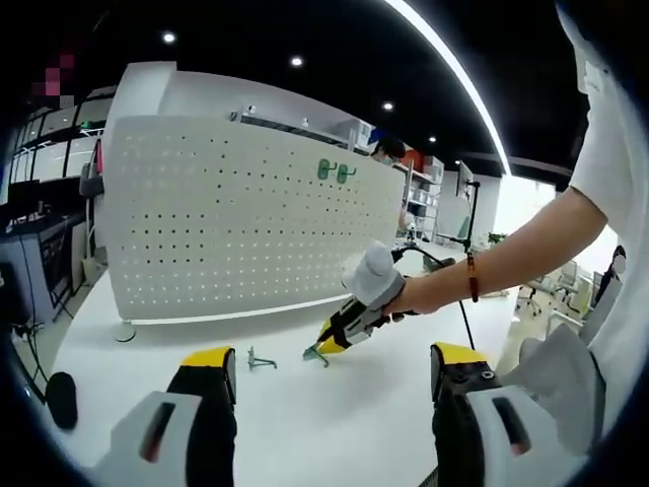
Estimate depth: the point at (x=443, y=252). [centimetres] No need to be exact. Write numbers in words.
=> One hundred fifty-nine centimetres.
Depth of the pegboard at (x=243, y=228) from the viewer, in centimetres? No need to be exact. Write numbers in words.
=> Thirty-seven centimetres.
What is the distance between the camera and the point at (x=184, y=191), in centimetres? No need to be exact. Write numbers in words.
=> Twenty-eight centimetres.
